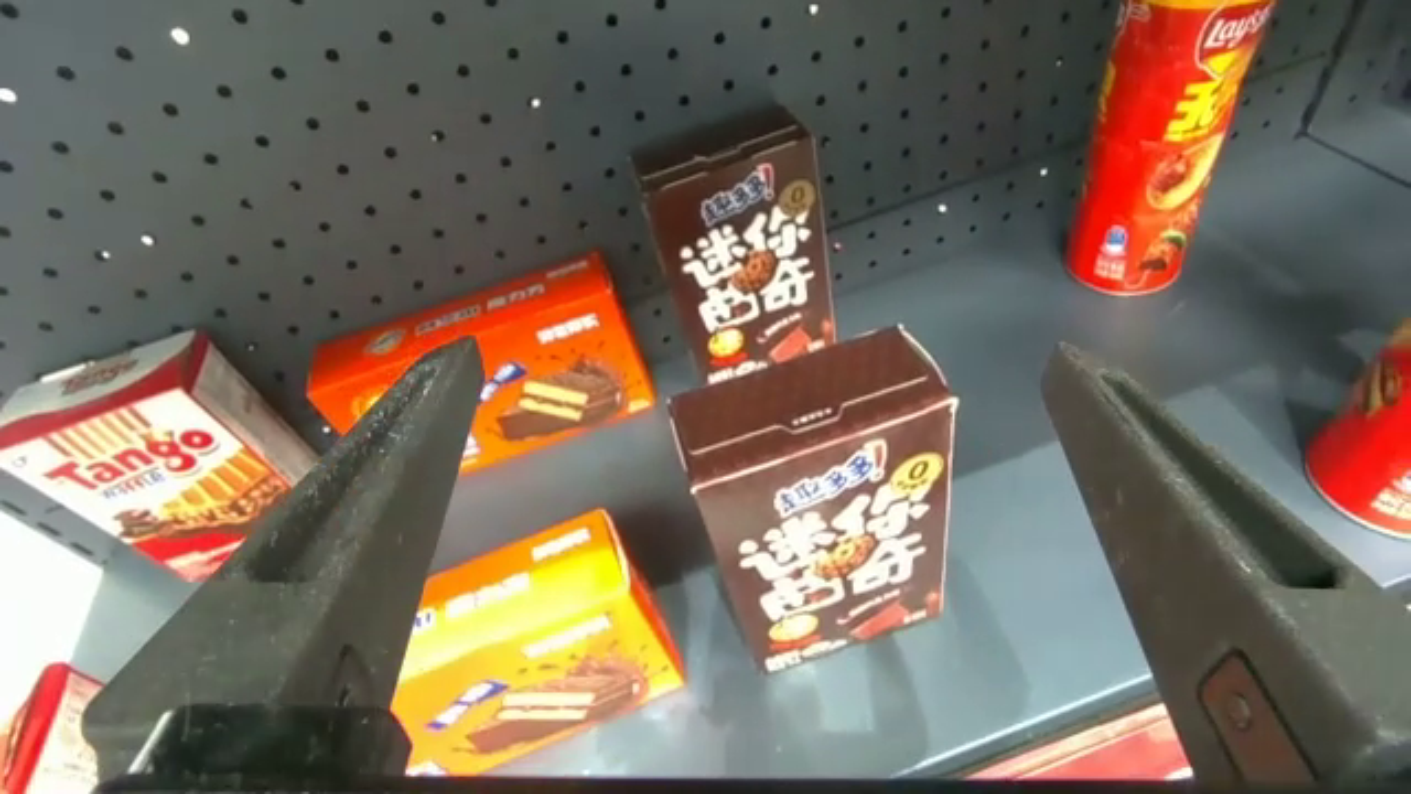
For a two-finger grasp, how wide is the brown cookie box located at column 821, row 506? Round it.
9 centimeters
What's the z-distance of the brown cookie box located at column 821, row 506 from the camera? Round it.
25 centimeters
